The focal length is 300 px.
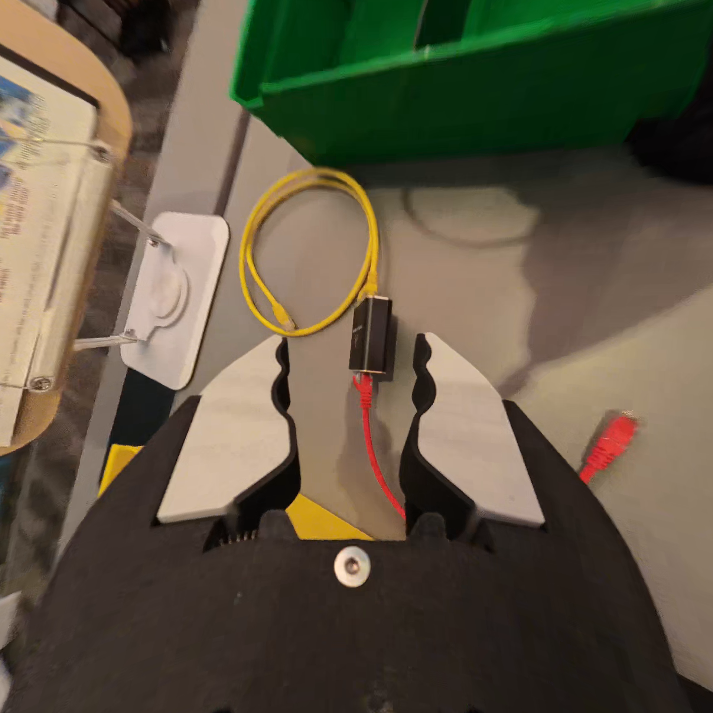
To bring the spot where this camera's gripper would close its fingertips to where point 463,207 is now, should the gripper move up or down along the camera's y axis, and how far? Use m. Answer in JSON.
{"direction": "up", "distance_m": 0.116}

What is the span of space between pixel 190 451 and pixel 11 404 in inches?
11.42

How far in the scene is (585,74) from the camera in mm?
160

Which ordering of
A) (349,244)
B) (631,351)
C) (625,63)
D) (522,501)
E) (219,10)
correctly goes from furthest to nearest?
(219,10), (349,244), (631,351), (625,63), (522,501)

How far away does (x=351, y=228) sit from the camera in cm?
29.6

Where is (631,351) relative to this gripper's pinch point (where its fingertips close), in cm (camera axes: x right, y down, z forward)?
(18.0, 0.5, 5.0)

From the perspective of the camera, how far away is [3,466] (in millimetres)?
2360

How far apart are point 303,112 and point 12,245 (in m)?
0.243

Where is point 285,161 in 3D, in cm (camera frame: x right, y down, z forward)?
(-8.1, -22.3, 34.2)

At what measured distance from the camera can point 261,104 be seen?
0.767ft

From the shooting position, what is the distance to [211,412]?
0.084 meters

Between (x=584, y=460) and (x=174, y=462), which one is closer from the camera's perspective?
(x=174, y=462)

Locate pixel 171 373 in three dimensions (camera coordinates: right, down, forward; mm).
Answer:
(-240, 21, 387)

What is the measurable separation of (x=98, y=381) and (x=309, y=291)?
2.182 meters

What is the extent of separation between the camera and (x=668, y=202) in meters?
0.193

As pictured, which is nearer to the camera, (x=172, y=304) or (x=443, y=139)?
(x=443, y=139)

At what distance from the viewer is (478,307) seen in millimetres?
238

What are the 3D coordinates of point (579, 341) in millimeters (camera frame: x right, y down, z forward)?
(154, -10, 207)

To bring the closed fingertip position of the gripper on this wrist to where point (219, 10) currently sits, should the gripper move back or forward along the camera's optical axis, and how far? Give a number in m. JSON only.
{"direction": "forward", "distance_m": 0.279}

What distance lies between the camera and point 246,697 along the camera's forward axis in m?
0.037

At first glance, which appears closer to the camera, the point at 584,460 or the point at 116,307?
the point at 584,460

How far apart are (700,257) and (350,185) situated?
257 mm

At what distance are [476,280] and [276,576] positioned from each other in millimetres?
241

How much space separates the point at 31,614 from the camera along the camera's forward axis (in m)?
2.018

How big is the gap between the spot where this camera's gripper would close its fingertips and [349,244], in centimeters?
18.2

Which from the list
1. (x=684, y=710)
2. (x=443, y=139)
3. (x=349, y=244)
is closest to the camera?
(x=684, y=710)

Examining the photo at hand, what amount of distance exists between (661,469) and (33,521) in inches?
129.90
